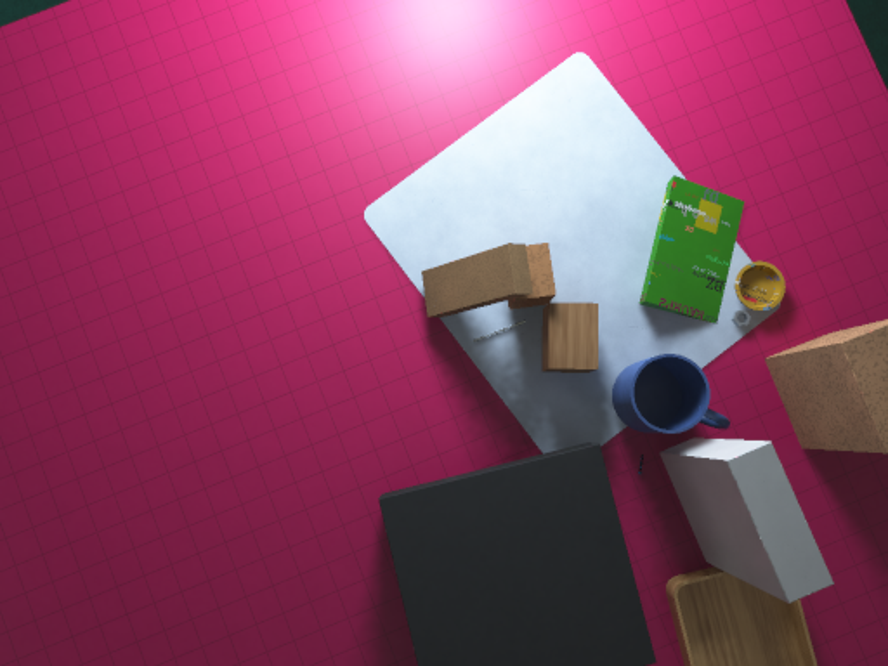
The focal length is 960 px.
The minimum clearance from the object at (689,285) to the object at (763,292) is 0.9 cm.
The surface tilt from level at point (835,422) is 90 deg.
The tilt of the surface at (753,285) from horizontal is 0 deg.
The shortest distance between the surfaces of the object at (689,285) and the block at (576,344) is 5.4 cm.
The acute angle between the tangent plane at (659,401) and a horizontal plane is 0 deg.
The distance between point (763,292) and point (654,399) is 16.6 cm.
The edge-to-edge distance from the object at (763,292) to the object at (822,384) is 4.7 cm.
